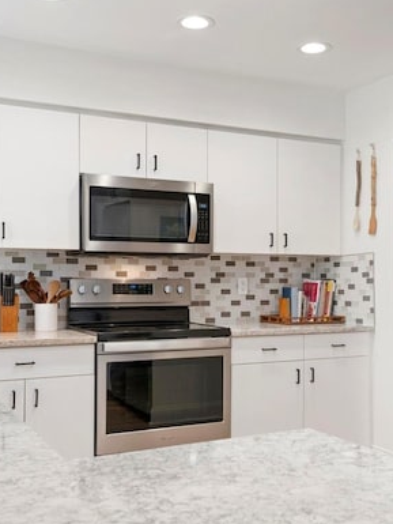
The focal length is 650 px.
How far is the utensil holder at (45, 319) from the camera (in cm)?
349.8
